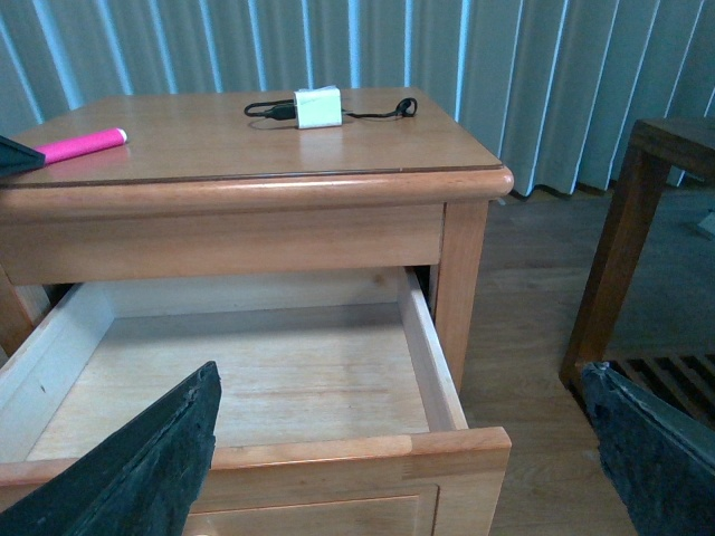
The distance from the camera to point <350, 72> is 1349 mm.
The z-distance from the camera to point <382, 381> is 428 mm.
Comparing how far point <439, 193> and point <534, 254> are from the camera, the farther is point <534, 254>.
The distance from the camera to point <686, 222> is 1422 mm.
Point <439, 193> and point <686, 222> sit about 1462 mm from each other.
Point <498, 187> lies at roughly 360 mm from the camera.
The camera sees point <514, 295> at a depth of 1066 mm.
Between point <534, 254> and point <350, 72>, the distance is 770 mm.
